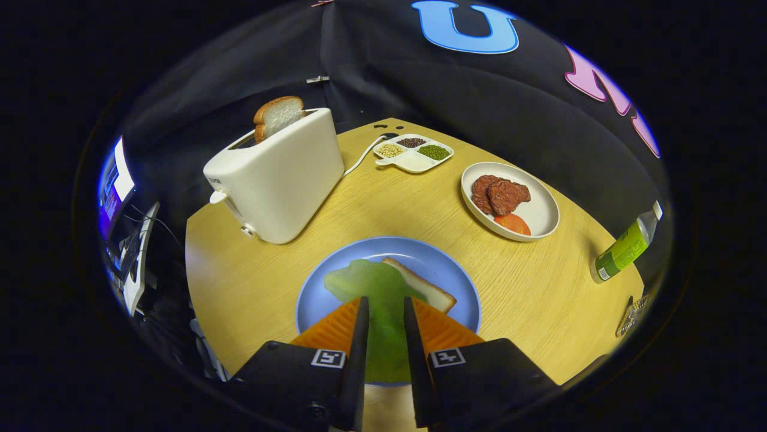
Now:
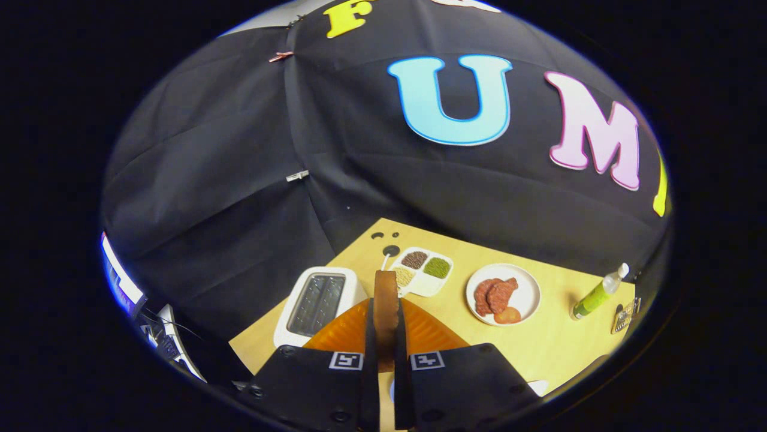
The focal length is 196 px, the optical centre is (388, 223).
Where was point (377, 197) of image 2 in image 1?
[391, 100]
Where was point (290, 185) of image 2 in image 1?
[308, 87]
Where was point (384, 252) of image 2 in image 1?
[381, 135]
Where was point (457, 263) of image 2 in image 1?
[458, 154]
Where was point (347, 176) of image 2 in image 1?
[366, 82]
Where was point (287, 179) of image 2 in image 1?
[307, 80]
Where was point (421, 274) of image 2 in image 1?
[413, 152]
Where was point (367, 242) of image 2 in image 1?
[367, 129]
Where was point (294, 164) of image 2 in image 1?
[316, 69]
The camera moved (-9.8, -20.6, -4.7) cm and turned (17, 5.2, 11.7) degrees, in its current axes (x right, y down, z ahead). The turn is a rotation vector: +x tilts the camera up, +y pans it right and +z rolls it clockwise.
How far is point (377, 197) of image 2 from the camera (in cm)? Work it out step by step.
Same point in image 1: (391, 100)
Lens distortion: too large to triangulate
Estimated depth ≈ 80.5 cm
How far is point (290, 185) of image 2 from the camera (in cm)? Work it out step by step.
Same point in image 1: (308, 87)
Lens distortion: too large to triangulate
Estimated depth ≈ 80.7 cm
